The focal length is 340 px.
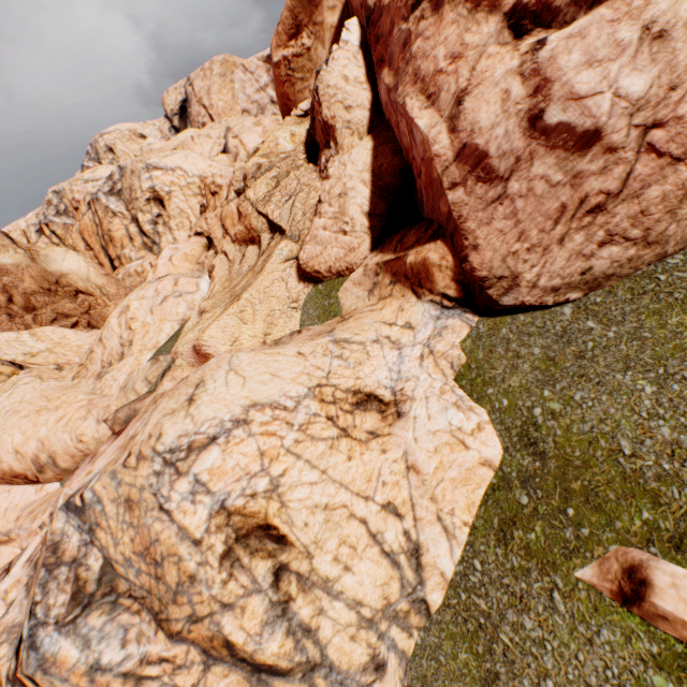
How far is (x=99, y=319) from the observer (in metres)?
23.1

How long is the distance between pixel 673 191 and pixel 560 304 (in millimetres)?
1351

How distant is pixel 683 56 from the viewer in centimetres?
303

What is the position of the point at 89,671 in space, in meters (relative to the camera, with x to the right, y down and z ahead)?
(-2.24, 2.89, 3.03)

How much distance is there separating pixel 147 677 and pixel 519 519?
3629 mm

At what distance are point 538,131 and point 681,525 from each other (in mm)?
3757

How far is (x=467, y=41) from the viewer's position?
4.04 metres

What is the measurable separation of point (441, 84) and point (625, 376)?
3.94 metres

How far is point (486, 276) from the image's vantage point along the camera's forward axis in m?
4.18

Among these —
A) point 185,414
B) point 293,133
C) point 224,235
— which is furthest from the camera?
point 224,235

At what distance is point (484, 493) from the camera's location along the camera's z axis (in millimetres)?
3666

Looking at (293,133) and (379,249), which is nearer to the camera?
(379,249)

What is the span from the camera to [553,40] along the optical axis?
3330 millimetres

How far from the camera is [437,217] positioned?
15.7 feet

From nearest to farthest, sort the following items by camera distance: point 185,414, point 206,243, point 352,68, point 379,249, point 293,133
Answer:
point 185,414, point 379,249, point 352,68, point 293,133, point 206,243

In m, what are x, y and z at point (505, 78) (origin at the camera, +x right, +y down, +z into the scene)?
(1.71, -2.80, 3.64)

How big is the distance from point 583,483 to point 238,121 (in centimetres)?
6708

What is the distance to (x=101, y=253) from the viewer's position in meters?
43.3

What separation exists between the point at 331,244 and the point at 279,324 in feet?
5.97

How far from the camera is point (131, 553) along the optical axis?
336 cm

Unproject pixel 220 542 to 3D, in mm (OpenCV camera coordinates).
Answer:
(-1134, 1838, 3170)

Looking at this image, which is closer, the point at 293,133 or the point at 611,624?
the point at 611,624

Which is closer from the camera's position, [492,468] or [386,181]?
[492,468]
